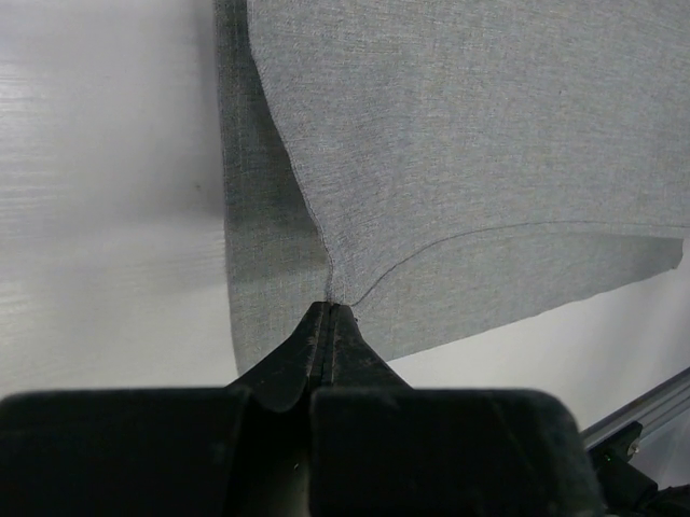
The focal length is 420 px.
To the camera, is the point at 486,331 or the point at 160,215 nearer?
the point at 160,215

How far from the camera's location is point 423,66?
0.651 ft

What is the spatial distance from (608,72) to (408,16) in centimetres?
16.4

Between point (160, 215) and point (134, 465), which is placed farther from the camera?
point (160, 215)

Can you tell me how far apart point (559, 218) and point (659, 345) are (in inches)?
15.07

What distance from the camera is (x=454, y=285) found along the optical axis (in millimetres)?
272

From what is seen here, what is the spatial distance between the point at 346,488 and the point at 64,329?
19.0 centimetres

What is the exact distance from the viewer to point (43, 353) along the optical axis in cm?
17.6

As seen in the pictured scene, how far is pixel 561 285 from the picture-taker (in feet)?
1.153

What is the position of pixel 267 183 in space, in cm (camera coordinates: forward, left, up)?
(18.7, 3.6, 3.6)

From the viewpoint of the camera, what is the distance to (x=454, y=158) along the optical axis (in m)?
0.229

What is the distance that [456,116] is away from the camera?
219 millimetres

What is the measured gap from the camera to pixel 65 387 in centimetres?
18.5

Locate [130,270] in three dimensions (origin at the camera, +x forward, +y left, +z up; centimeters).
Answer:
(18.3, 9.5, -0.3)

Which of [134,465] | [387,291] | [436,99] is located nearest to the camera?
[134,465]

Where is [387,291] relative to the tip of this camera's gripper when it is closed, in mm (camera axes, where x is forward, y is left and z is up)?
(92, -28, 1)

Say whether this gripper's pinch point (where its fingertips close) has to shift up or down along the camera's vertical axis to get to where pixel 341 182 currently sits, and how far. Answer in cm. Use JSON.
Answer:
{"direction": "up", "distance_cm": 5.4}

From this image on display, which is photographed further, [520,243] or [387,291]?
[520,243]

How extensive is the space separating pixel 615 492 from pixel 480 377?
0.330 metres

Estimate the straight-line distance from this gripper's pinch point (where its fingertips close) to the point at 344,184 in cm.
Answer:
7.0

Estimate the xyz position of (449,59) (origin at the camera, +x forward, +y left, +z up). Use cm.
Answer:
(20.6, -5.0, 10.1)

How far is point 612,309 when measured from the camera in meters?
0.436

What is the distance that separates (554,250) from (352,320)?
251 millimetres

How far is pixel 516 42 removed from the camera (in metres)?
0.226

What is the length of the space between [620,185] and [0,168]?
0.381 meters

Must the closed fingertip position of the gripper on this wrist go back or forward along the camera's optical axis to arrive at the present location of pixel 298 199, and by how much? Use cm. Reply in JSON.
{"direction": "forward", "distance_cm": 4.4}

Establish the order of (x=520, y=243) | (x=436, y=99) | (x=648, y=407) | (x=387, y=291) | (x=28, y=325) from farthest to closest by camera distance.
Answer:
1. (x=648, y=407)
2. (x=520, y=243)
3. (x=387, y=291)
4. (x=436, y=99)
5. (x=28, y=325)
